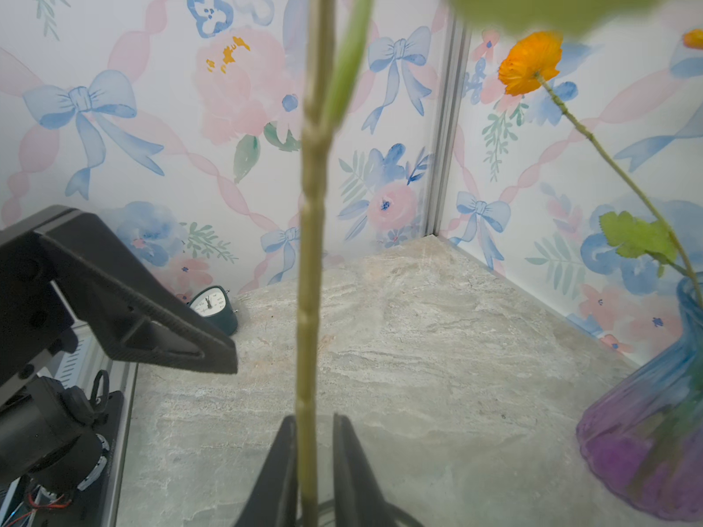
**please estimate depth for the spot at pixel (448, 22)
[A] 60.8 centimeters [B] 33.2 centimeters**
[A] 60.8 centimeters

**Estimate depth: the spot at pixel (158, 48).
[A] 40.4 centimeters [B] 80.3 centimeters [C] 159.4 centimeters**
[A] 40.4 centimeters

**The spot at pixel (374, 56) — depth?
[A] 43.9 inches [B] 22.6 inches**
[B] 22.6 inches

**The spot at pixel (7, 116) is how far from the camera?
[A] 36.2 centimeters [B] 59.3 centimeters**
[A] 36.2 centimeters

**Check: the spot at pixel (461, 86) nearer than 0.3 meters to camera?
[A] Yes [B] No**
[B] No

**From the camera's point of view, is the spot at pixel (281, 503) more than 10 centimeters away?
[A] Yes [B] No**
[B] No

